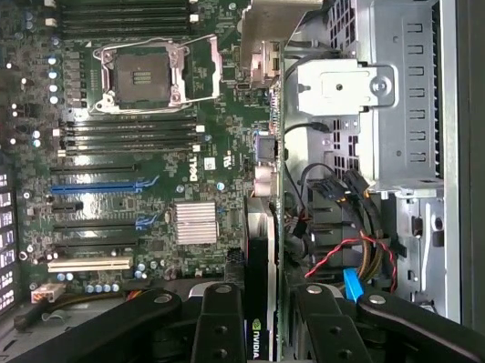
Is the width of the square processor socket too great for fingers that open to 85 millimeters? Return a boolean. False
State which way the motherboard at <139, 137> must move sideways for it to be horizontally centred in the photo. Right.
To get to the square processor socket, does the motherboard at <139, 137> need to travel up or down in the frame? Up.
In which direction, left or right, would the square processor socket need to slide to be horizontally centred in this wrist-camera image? Right.
